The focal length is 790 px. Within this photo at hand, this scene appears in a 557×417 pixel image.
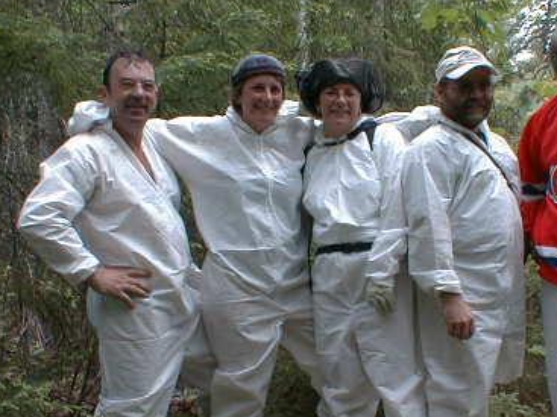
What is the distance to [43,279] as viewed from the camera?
5.61 metres

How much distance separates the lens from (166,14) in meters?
6.05

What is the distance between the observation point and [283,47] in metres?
7.03

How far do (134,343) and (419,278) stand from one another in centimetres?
156

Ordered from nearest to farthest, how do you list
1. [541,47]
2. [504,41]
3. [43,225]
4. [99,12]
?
[43,225] < [99,12] < [504,41] < [541,47]

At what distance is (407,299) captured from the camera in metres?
4.36

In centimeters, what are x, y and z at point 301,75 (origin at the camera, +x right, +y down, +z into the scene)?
(14, -81, 485)

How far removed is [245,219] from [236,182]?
224 millimetres

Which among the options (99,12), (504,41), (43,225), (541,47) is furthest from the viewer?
(541,47)

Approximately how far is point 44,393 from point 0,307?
1885mm

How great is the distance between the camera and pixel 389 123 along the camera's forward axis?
4943 mm

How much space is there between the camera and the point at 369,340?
4376 mm

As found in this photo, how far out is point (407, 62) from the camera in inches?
391

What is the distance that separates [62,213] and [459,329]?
6.99 feet

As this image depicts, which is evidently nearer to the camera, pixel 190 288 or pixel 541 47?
pixel 190 288

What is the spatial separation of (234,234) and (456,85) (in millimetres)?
1525

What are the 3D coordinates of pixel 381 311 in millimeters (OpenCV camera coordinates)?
(569, 569, 4288)

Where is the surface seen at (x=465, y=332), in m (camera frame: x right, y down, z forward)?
(0.97, 0.65, 4.02)

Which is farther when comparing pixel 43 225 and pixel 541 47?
pixel 541 47

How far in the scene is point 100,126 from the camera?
4454mm

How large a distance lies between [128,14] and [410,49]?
17.5 ft

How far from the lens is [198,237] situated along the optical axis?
628 centimetres

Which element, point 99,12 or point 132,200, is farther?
point 99,12
